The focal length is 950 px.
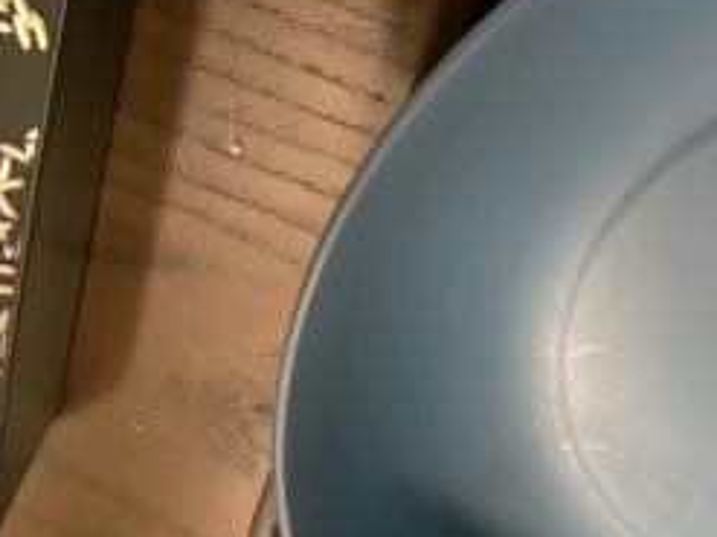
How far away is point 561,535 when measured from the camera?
193 mm

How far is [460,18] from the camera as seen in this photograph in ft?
0.517

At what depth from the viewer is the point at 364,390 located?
153 millimetres

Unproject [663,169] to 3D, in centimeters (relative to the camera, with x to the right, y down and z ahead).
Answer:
(5.2, -1.7, 15.8)

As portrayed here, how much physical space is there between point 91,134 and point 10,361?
0.040 meters

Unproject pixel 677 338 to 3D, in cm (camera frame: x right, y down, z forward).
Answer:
(6.0, 1.3, 17.2)

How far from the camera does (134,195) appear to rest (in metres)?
0.184

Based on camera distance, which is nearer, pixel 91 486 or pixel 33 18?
pixel 33 18

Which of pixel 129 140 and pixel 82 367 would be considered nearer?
pixel 129 140

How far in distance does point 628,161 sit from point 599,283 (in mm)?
25

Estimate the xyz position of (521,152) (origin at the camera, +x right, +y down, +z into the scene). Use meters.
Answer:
(0.025, -0.018, 0.143)

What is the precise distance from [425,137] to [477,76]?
0.41 inches

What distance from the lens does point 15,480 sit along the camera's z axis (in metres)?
0.185

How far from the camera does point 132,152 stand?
18.0 centimetres

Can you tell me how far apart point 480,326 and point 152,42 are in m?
0.077

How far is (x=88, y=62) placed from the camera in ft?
0.498

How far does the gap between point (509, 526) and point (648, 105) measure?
0.089m

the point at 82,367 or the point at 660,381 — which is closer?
the point at 660,381

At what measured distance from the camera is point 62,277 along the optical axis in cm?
17.7

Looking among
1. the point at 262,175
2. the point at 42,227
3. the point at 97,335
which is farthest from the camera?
the point at 97,335

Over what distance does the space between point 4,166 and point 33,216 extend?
1.57 inches

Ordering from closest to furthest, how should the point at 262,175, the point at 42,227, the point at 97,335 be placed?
the point at 42,227 < the point at 262,175 < the point at 97,335

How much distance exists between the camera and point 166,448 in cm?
21.0
